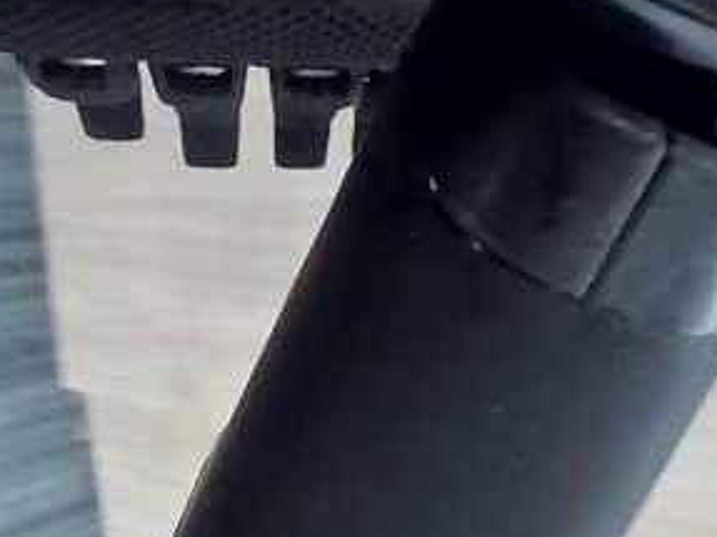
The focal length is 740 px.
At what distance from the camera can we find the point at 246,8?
0.071m

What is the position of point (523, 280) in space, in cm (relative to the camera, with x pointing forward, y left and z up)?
(5.1, -1.1, -0.1)

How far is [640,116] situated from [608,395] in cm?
1.9

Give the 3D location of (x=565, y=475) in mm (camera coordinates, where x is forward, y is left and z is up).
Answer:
(52, -14, -14)

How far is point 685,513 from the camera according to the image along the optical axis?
0.279 meters

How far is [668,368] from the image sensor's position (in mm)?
52

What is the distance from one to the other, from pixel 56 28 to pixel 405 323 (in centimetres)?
5.4

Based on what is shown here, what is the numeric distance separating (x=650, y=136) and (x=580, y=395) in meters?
0.018

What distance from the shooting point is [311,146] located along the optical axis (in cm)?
13.5

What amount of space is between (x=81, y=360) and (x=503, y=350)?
666 mm

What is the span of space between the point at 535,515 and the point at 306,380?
1.9cm

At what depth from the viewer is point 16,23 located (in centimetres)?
7.7

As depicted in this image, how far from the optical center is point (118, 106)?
0.137 m

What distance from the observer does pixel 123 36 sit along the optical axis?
8.3 cm

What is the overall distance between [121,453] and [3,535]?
4.54 inches

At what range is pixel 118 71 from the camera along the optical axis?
0.119 meters

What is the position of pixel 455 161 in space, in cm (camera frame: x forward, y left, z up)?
(5.2, -0.7, 0.7)

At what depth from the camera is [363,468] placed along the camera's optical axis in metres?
0.054
